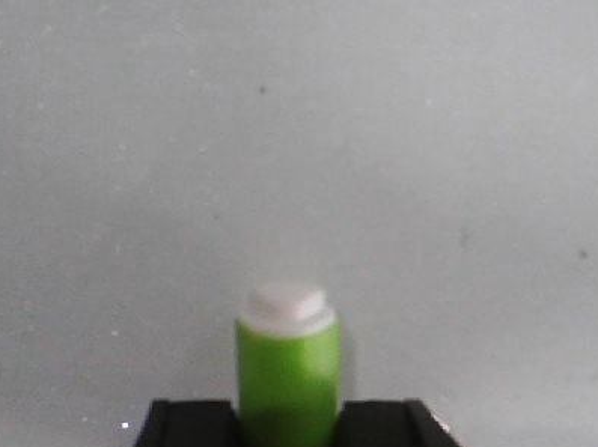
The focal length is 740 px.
**Depth of the spot at pixel <160, 244> from the viewer, in cm?**
Depth: 11.9 cm.

**Looking at this photo, what's the depth of the spot at pixel <175, 217>, in cm?**
That's 11.8 cm.

**Tell me how far into the scene the spot at pixel <452, 44> sits, measured from the camera. Report lengths in cm.**
It's 11.6 cm away.

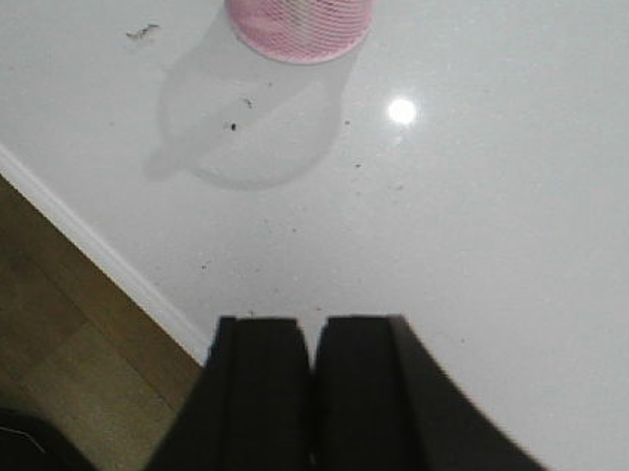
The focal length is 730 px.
**Depth of the spot at pixel <66, 315> from the viewer, in cm?**
Depth: 106.9 cm.

**Looking at this photo, what's the depth of the spot at pixel <518, 161>, in cm?**
That's 36.3 cm.

**Tell me how far into the scene the spot at pixel <42, 11> sits, measured from the camera. Report lengths in cm.**
It's 37.8 cm away.

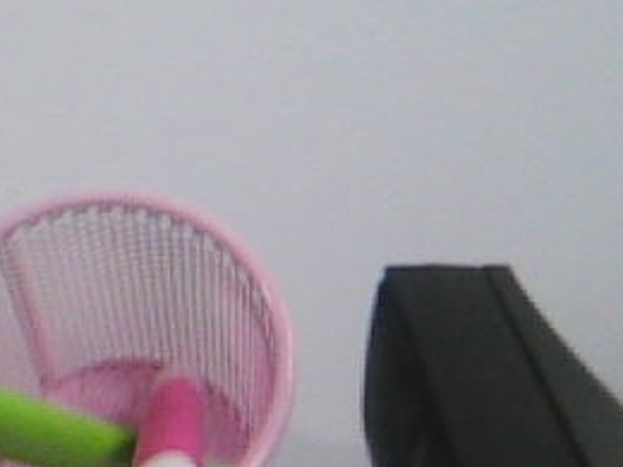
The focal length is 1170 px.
**Depth of the spot at pixel <70, 176> from the viewer, in cm?**
Depth: 40.4 cm.

**Looking at this photo, what's the depth of the spot at pixel <600, 286>, in cm?**
That's 39.3 cm.

**Tell me how far into the scene the spot at pixel <528, 398> sits, measured from the camera. Report lengths in cm.**
It's 9.7 cm away.

